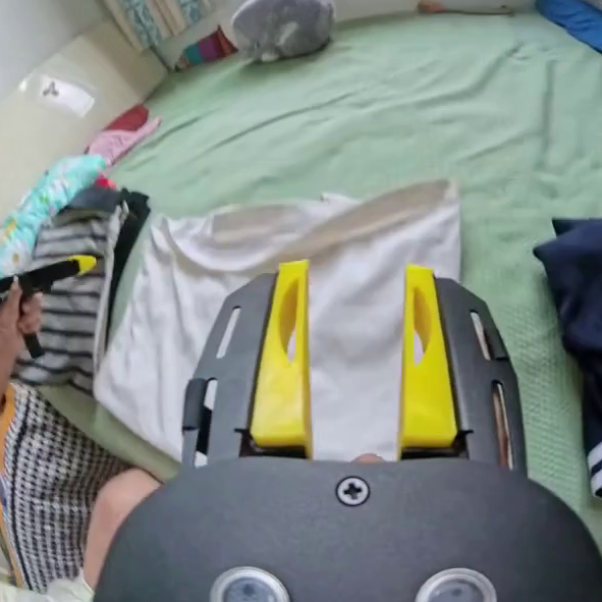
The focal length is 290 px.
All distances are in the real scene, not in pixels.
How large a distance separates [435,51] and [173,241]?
739 millimetres

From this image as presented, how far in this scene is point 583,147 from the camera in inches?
9.10

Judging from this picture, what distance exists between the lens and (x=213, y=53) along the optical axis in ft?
3.529

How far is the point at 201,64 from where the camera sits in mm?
1144

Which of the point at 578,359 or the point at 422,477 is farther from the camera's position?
the point at 578,359

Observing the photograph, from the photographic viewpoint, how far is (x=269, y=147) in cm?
48.1

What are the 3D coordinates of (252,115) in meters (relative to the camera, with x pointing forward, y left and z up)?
(0.602, 0.137, 0.437)

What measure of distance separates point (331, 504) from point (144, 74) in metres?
1.792

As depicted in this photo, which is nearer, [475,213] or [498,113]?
[475,213]

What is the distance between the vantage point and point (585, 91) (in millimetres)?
253

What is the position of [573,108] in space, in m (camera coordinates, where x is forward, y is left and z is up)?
(0.255, -0.443, 0.326)

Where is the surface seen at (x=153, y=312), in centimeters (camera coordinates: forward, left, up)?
(42.7, 23.3, -2.0)

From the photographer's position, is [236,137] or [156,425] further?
[236,137]

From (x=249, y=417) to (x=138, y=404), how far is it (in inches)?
15.73

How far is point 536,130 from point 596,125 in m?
0.132

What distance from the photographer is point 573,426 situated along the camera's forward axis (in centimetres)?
15.7

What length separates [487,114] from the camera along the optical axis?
31.9 cm

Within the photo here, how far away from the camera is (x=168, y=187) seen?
1.897 ft

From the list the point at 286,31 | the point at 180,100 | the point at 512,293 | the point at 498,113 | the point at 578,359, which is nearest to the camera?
the point at 578,359

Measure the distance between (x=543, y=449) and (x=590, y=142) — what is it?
432 mm

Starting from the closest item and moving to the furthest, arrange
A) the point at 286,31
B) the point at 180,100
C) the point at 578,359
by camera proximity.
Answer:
the point at 578,359, the point at 286,31, the point at 180,100

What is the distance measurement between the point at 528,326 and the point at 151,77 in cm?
182.0

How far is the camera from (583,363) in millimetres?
146
